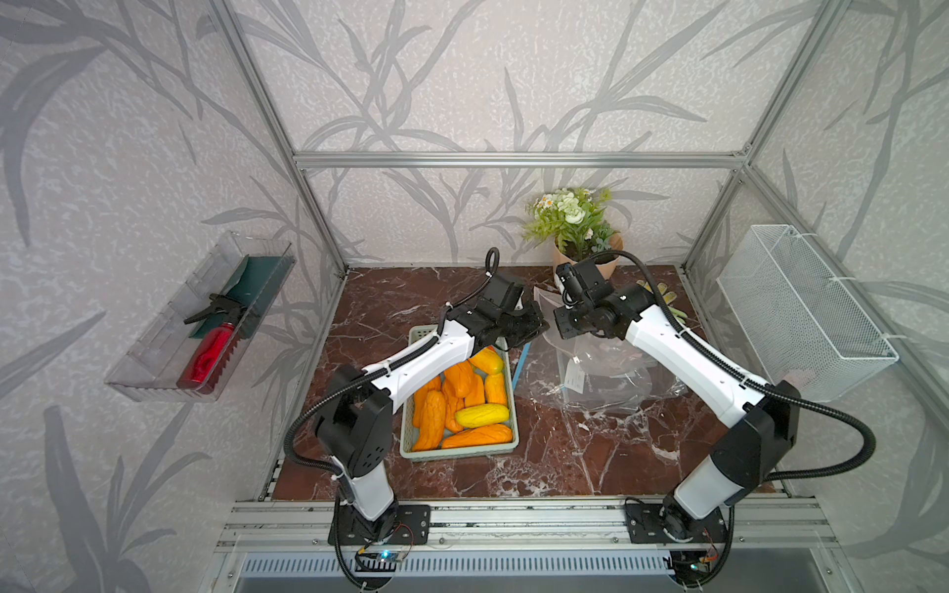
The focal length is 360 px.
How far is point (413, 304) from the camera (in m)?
1.129
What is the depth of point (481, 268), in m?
1.235
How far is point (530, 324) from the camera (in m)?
0.743
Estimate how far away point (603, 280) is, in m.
0.622
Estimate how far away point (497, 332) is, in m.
0.640
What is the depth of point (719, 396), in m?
0.457
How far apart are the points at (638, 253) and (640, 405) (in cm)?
55.4
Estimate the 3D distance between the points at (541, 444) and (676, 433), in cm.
32.8
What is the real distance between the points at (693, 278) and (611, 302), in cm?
86.3
